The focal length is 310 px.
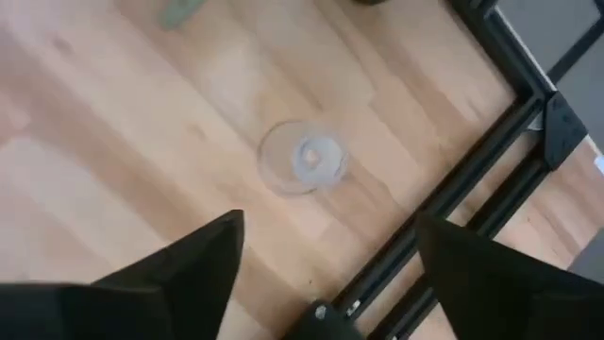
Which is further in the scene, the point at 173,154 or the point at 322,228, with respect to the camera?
the point at 322,228

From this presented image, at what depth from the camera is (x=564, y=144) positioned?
0.33 m

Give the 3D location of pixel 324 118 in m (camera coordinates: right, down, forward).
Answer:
(0.021, -0.049, 0.286)

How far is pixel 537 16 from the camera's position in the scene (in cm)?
33.0

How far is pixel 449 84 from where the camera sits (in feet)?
1.02

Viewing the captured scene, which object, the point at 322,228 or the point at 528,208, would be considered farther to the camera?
the point at 528,208

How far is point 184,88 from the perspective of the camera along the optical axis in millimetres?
262

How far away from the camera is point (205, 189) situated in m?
0.27

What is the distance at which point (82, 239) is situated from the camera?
0.25m

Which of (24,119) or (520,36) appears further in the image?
(520,36)

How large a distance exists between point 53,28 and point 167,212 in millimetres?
172

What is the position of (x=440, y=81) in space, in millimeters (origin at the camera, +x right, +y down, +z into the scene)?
(141, -91, 309)

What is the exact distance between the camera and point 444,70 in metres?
0.31

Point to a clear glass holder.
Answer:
[304,160]

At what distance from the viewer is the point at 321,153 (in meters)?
0.28

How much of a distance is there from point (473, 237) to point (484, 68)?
30.7 centimetres

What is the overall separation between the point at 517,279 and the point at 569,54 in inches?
15.91

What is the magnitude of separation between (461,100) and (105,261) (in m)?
0.36
